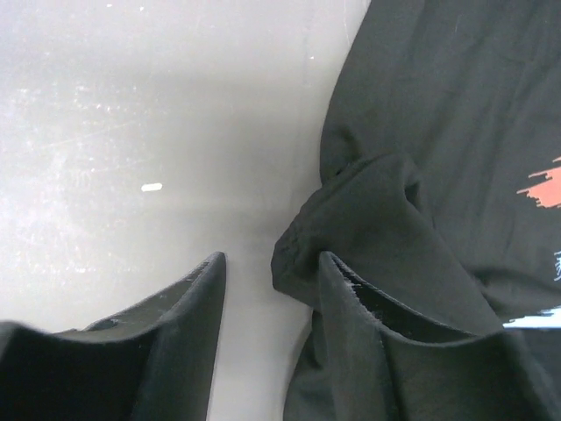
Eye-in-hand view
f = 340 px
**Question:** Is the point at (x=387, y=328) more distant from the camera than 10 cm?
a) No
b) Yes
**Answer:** a

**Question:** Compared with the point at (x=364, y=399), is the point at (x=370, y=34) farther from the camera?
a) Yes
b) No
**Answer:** a

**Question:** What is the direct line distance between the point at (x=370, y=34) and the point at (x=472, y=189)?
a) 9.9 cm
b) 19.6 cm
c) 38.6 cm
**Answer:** a

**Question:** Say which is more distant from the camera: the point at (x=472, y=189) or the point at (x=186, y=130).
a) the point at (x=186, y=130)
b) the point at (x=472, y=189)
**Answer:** b

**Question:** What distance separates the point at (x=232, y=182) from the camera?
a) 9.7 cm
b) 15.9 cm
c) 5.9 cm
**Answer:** b

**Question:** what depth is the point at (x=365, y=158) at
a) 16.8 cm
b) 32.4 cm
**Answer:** a

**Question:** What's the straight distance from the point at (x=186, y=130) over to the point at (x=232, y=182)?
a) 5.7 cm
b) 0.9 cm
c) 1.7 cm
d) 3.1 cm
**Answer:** d

